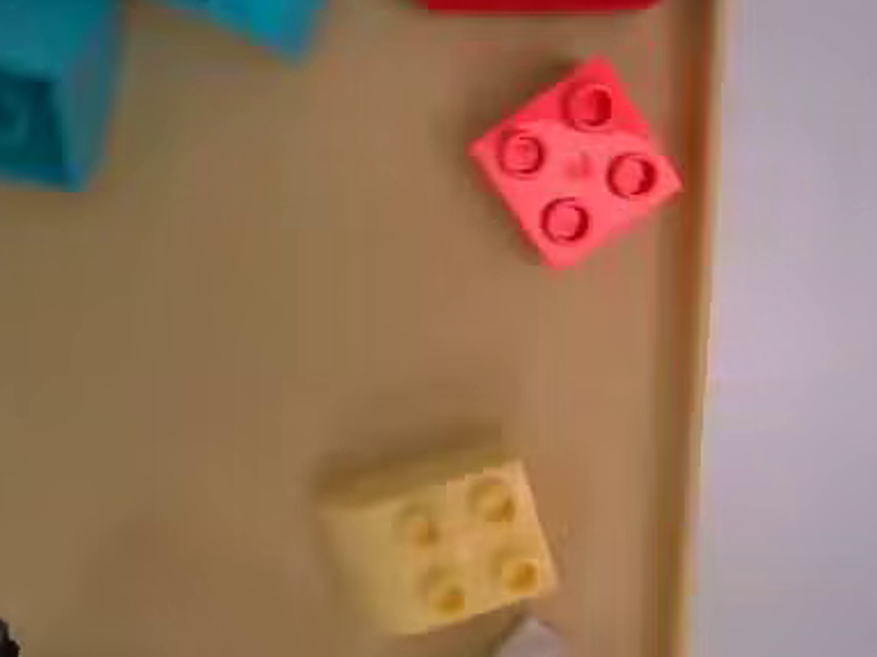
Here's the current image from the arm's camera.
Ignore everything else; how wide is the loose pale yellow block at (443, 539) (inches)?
1.8 in

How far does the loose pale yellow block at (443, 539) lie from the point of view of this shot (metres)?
0.195 m

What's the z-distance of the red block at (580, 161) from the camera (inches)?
7.1 in

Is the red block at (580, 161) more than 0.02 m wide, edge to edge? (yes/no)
yes

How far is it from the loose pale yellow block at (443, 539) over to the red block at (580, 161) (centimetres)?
8.5 cm

